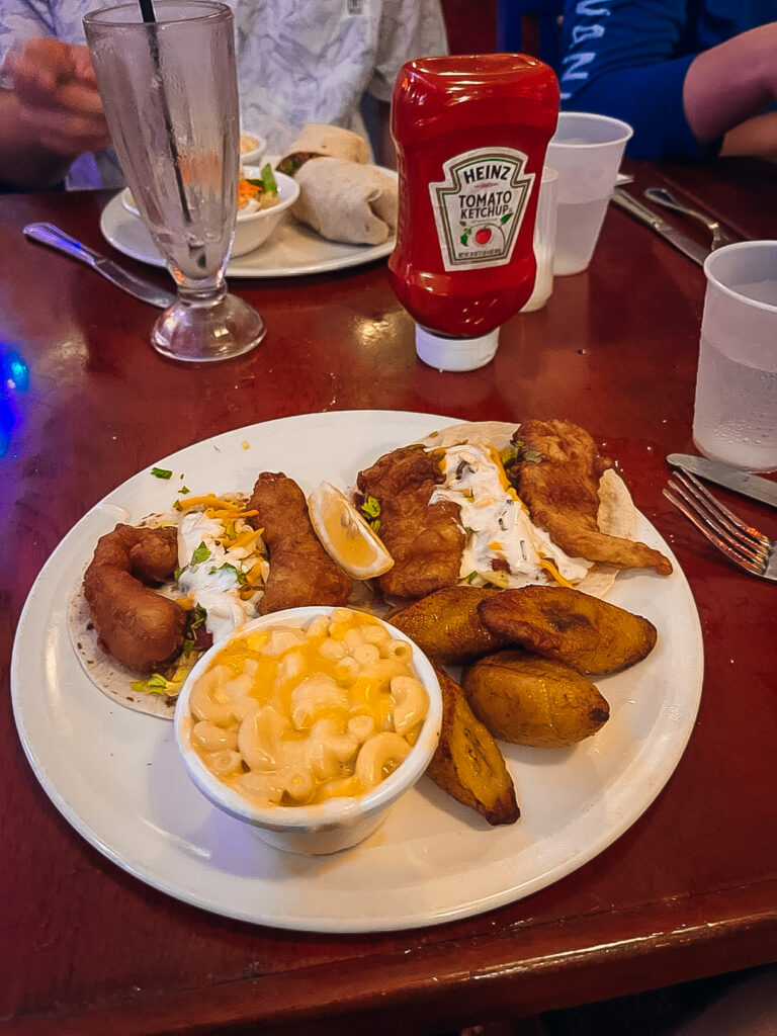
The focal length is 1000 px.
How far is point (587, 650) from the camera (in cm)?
41.0
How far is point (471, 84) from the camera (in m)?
0.514
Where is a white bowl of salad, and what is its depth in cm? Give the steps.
Pixel: (252, 206)
Edges: (127, 210), (295, 200)
Size in pixels = sqrt((295 - 127)^2 + (210 - 200)^2) = 168 px
True size ≈ 12.6 cm
Distance = focal length * true size / size in pixels = 1000 * 12.6 / 168 = 75.0 cm
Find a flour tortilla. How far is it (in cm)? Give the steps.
Pixel: (609, 493)
Edges: (462, 423), (634, 538)
Size in pixels = sqrt((634 - 462)^2 + (538 - 423)^2) = 207 px
True size ≈ 10.8 cm
Distance = focal length * true size / size in pixels = 1000 * 10.8 / 207 = 52.2 cm
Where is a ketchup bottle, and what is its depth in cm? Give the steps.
Pixel: (469, 197)
Edges: (450, 368), (482, 54)
Size in pixels = sqrt((482 - 450)^2 + (368 - 54)^2) = 316 px
True size ≈ 17.4 cm
Distance = focal length * true size / size in pixels = 1000 * 17.4 / 316 = 55.1 cm
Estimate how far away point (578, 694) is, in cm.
38.9
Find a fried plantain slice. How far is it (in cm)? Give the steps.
Pixel: (569, 627)
Edges: (478, 606), (652, 648)
Size in pixels = sqrt((652 - 478)^2 + (648 - 606)^2) = 179 px
True size ≈ 7.5 cm
Distance = focal length * true size / size in pixels = 1000 * 7.5 / 179 = 41.9 cm
